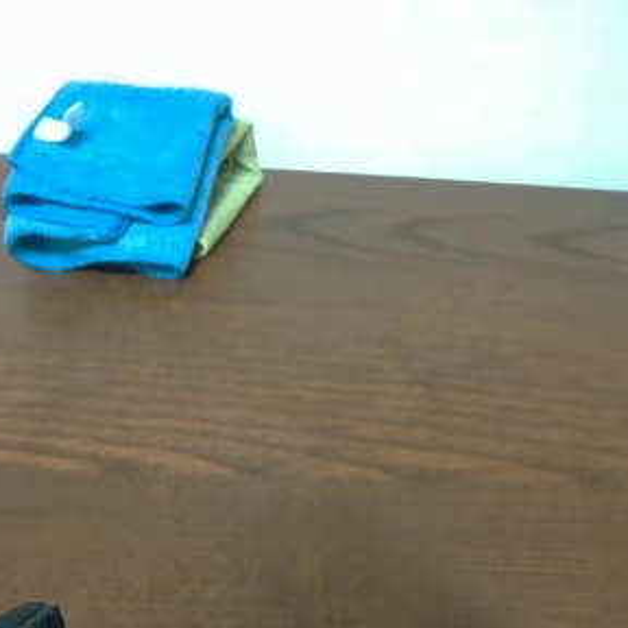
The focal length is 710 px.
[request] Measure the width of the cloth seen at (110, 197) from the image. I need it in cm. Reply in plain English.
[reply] For the cloth seen at (110, 197), the width is 17.4 centimeters.
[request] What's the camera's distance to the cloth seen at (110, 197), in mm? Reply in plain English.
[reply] The distance from the camera to the cloth seen at (110, 197) is 432 millimeters.
